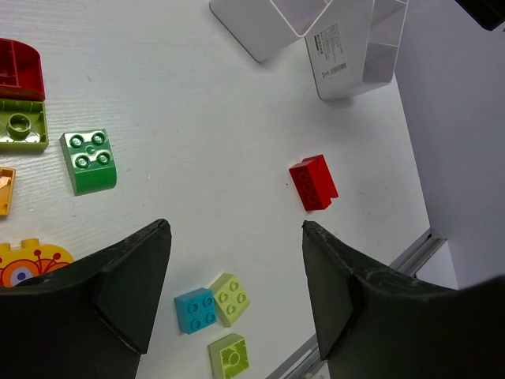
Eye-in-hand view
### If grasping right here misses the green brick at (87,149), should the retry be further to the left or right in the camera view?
Left

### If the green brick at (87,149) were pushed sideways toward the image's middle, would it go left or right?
Right

